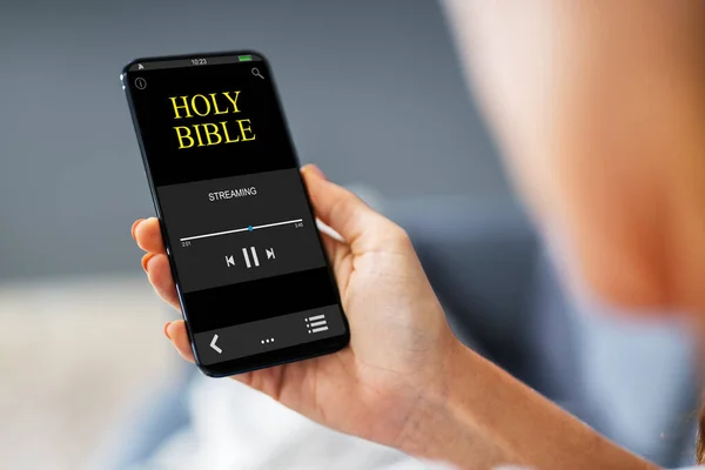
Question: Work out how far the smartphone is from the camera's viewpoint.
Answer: approximately 23.0 inches

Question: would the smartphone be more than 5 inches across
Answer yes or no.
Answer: no

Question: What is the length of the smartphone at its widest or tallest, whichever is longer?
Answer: approximately 5.7 inches

